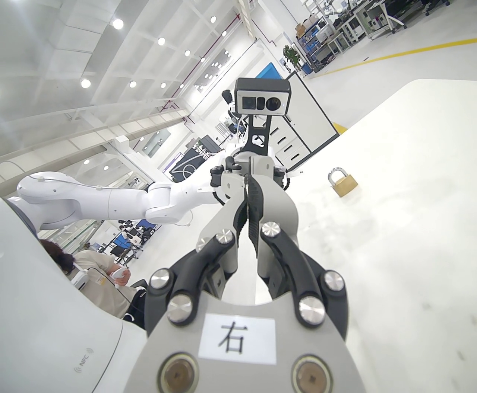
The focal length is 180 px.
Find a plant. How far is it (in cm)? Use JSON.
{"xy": [290, 53], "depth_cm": 545.5}
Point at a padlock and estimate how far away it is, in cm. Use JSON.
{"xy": [347, 183], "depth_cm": 36.7}
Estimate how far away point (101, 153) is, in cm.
453.8
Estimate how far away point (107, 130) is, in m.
4.608
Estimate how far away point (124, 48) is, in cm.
340.3
